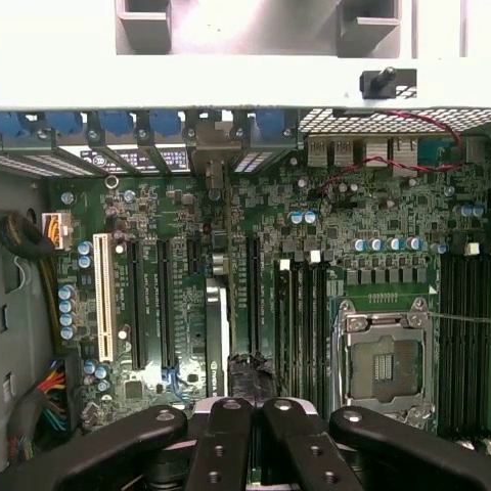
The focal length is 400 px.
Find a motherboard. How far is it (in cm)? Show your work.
Pixel: (303, 265)
Opposite edges: (61, 287), (445, 291)
Size in the image = √((445 − 61)² + (291 − 287)²) = 384 px
True size ≈ 27.4 cm
Depth = focal length × true size ÷ size in the image = 400 × 27.4 ÷ 384 = 28.5 cm
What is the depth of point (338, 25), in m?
0.28
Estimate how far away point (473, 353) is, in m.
0.30
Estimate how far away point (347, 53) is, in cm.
29.4
